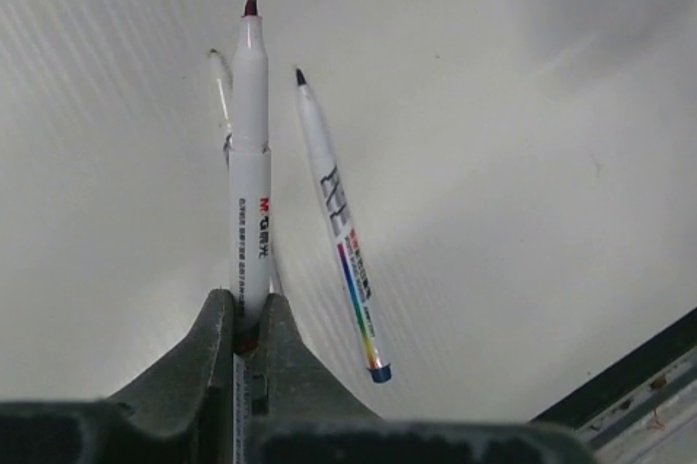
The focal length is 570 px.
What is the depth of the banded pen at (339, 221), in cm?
23.6
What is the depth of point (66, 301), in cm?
21.5
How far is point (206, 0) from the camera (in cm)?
21.8
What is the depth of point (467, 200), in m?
0.254
